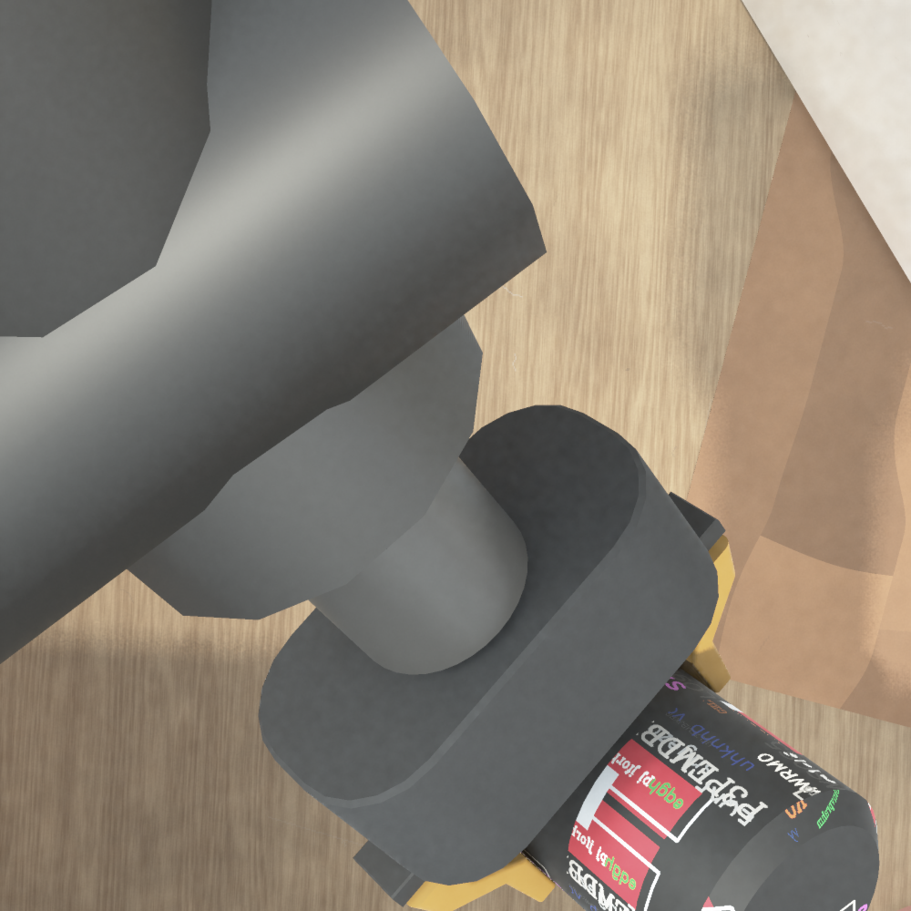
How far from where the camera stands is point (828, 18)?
23.40 inches

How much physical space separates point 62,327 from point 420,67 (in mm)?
62

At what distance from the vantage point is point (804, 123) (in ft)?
2.228

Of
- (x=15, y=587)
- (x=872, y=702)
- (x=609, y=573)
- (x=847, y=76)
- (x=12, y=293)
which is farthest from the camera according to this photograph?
(x=872, y=702)

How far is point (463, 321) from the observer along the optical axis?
1.044 feet

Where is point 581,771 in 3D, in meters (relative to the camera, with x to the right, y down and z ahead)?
(0.029, 0.072, 0.381)

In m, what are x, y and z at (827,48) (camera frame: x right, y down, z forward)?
(0.137, -0.149, 0.613)

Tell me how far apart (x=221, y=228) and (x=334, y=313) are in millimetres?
25

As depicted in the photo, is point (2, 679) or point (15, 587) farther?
point (2, 679)

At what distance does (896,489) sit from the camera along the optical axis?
0.680m

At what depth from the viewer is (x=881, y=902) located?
68.1cm

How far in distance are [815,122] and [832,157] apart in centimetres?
1.6

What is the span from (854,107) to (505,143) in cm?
14.1

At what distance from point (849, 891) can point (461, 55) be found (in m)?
0.397

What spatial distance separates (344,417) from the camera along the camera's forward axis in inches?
11.06

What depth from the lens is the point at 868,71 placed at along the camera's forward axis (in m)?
0.586

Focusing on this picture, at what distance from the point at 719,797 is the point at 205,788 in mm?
340

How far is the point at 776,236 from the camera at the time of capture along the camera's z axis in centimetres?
67.9

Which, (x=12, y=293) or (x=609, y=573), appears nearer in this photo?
(x=12, y=293)

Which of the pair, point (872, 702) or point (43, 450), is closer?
point (43, 450)

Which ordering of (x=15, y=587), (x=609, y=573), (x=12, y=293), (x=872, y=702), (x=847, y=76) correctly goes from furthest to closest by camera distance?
(x=872, y=702) > (x=847, y=76) > (x=609, y=573) > (x=15, y=587) > (x=12, y=293)

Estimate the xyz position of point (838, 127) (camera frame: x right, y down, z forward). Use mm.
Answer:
(149, -128, 651)

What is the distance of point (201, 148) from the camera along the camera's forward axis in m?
0.231
